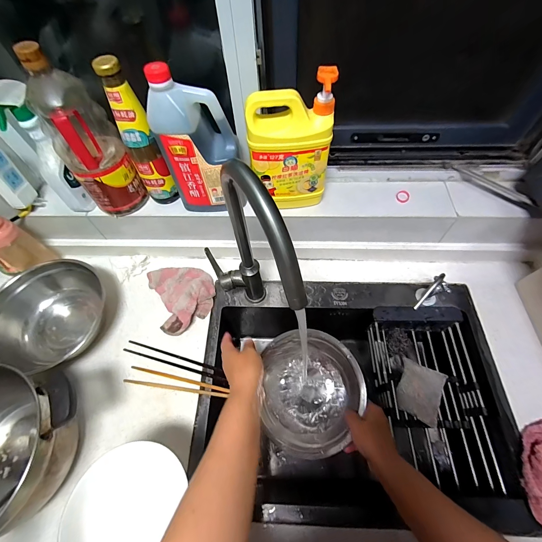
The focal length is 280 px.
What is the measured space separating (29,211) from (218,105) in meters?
0.48

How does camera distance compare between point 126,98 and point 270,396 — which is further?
point 270,396

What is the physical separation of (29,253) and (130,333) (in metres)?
0.29

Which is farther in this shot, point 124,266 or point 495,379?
point 124,266

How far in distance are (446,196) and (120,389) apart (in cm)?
76.9

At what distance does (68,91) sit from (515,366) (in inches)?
35.72

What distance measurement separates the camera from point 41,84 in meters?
0.42

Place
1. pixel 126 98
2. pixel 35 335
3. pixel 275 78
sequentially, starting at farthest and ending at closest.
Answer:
pixel 35 335 > pixel 275 78 > pixel 126 98

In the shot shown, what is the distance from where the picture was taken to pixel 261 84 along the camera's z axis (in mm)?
498

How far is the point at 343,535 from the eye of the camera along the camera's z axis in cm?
44.4

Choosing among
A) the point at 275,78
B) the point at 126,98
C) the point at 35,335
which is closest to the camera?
the point at 126,98

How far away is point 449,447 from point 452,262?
38.9 cm

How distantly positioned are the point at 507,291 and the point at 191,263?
72.0 centimetres

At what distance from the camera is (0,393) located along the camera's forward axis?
0.48 meters

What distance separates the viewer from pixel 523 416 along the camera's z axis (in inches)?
19.86

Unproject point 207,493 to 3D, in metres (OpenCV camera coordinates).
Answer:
(-0.064, 0.224, 0.285)

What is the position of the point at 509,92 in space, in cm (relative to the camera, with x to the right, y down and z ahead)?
(45.6, -34.0, 54.2)

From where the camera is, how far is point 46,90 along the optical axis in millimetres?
418

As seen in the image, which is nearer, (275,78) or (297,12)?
(297,12)

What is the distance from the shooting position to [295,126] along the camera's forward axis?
17.78 inches

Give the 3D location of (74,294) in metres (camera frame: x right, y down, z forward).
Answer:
(-0.445, 0.053, 0.643)

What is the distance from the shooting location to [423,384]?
60.1 cm

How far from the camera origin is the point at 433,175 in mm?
617
